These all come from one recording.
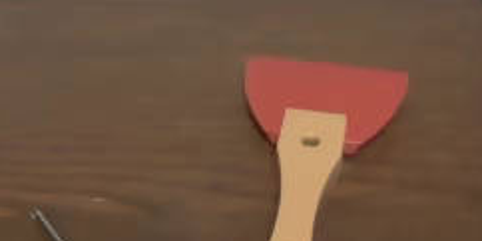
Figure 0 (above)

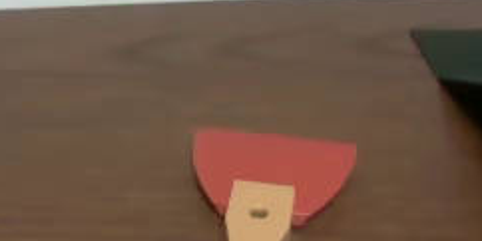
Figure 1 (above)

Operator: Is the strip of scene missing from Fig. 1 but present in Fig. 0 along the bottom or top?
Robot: bottom
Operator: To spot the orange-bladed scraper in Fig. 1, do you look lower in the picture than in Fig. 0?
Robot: yes
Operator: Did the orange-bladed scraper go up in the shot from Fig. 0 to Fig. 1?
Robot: no
